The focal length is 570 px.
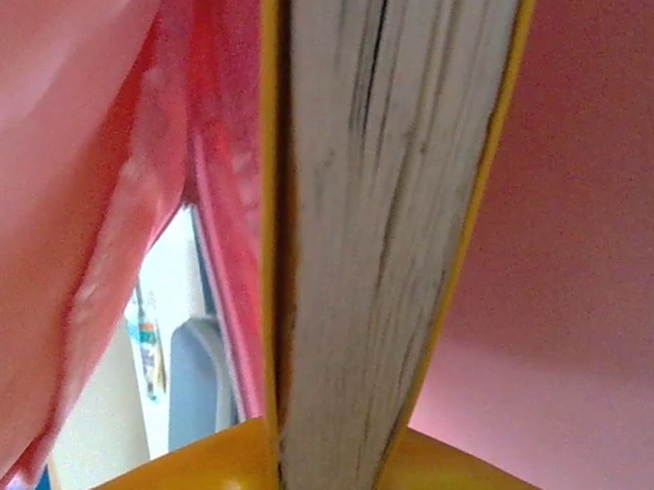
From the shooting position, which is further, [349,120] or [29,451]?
[29,451]

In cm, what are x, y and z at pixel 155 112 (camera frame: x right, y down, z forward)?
(-6.3, -4.9, 20.8)

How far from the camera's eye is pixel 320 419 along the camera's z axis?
64mm

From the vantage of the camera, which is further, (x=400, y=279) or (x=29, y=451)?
(x=29, y=451)

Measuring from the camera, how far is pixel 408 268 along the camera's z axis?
6.1 cm

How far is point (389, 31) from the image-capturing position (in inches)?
2.03

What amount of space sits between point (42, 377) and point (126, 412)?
2.361ft

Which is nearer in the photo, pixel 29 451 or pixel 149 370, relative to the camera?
pixel 29 451

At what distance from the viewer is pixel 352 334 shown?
0.202ft

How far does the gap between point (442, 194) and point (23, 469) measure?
0.162m

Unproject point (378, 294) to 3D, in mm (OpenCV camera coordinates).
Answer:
(5, 5, 61)

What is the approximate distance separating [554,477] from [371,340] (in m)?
0.130

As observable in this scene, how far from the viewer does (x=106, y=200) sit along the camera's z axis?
18.9cm

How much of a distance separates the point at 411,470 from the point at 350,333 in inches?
0.95

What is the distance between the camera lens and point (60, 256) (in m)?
0.172

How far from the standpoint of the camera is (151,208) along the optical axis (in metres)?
0.213

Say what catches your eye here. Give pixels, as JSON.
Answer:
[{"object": "bag", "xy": [635, 273]}]

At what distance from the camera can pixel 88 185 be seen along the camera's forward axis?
0.178 metres
